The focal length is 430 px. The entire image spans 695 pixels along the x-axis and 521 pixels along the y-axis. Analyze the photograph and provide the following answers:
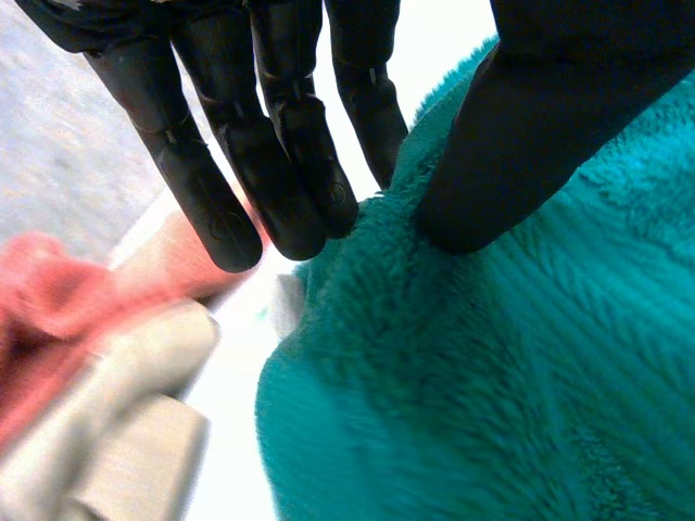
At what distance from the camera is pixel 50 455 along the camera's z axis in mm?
162

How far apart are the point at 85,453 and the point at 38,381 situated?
2.75 inches

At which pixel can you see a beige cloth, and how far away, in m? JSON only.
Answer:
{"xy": [119, 456], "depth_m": 0.169}

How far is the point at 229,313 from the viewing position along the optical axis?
0.234 metres

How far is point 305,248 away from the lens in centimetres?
12.1

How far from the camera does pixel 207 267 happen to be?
22.3 centimetres

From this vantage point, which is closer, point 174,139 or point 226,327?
point 174,139

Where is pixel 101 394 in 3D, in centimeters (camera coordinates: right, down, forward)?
(-10.4, 5.5, 17.7)

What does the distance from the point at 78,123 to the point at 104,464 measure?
417 millimetres

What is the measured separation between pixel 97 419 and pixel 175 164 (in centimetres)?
12.1

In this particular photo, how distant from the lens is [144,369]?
19.1 cm

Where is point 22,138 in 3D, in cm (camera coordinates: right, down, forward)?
(-33.2, -12.8, 43.0)

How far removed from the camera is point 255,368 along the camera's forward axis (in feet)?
0.631

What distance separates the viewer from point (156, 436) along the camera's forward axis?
0.176 metres

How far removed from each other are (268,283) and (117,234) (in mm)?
358

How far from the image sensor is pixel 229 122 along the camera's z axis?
0.121m

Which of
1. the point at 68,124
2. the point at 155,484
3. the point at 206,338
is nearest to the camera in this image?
the point at 155,484

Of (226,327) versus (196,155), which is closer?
(196,155)
